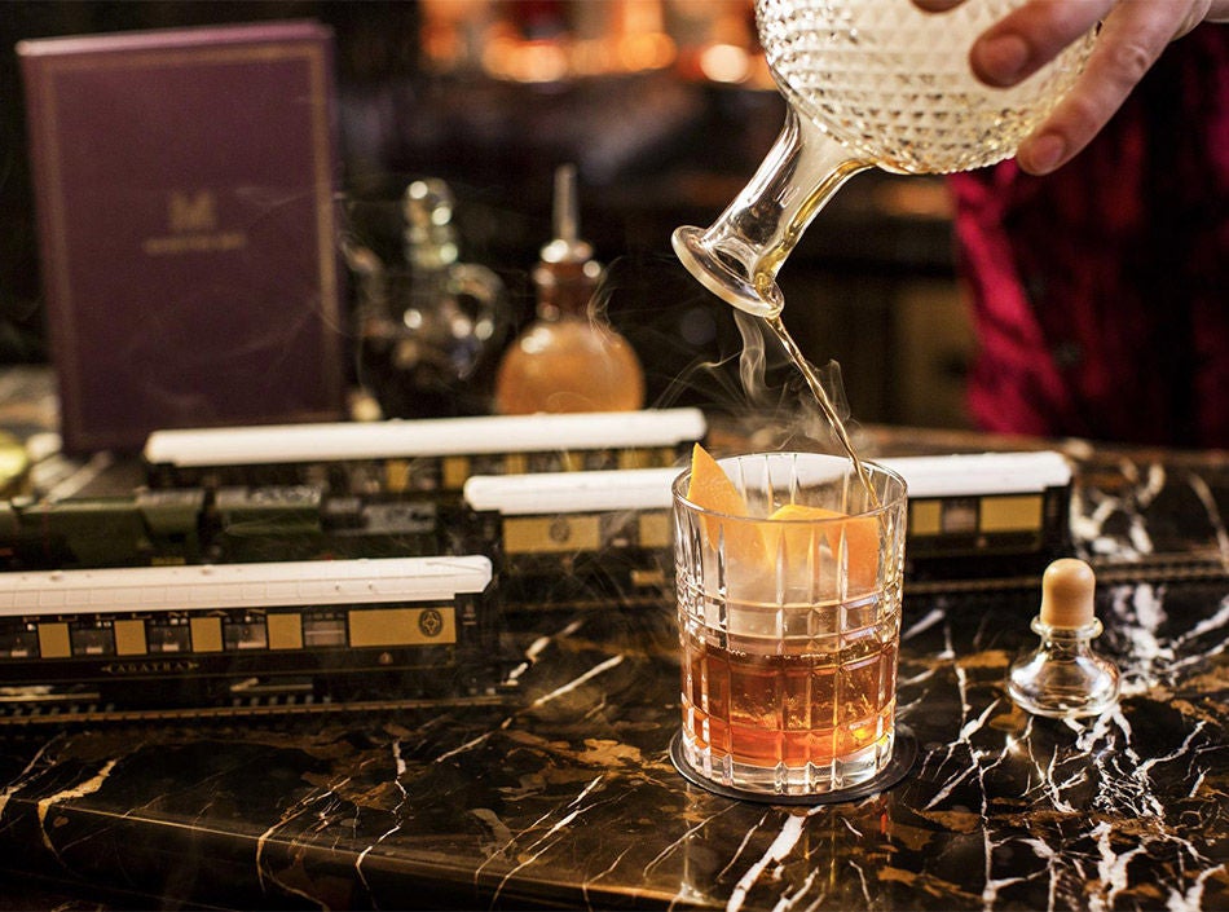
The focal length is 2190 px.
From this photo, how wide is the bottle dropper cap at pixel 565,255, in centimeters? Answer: 2.9 cm
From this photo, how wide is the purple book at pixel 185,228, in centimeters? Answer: 20.3 cm
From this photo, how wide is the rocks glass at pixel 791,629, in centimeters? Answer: 7.7 cm
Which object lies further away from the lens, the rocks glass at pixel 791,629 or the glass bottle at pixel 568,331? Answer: the glass bottle
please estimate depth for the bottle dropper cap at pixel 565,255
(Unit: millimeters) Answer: 1067 mm
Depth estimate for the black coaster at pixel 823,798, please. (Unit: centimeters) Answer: 76.0 cm
